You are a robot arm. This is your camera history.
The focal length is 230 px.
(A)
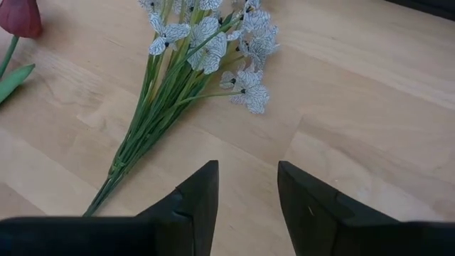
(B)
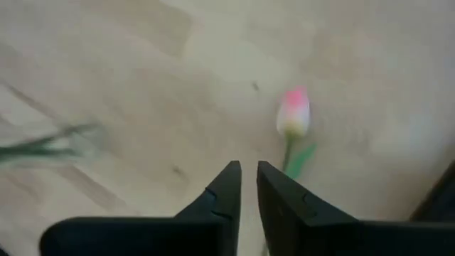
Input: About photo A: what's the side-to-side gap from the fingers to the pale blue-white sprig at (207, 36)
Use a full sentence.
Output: The lateral offset of the pale blue-white sprig at (207, 36) from the gripper fingertips is 2.6 centimeters to the left.
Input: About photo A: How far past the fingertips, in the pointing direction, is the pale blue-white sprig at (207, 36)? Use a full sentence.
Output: The forward offset of the pale blue-white sprig at (207, 36) from the gripper's fingertips along the gripper's axis is 8.1 centimeters.
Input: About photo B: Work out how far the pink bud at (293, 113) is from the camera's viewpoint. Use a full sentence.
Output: The pink bud at (293, 113) has a depth from the camera of 22.9 centimeters.
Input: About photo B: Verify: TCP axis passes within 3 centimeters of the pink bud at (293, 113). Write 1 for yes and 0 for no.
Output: 0
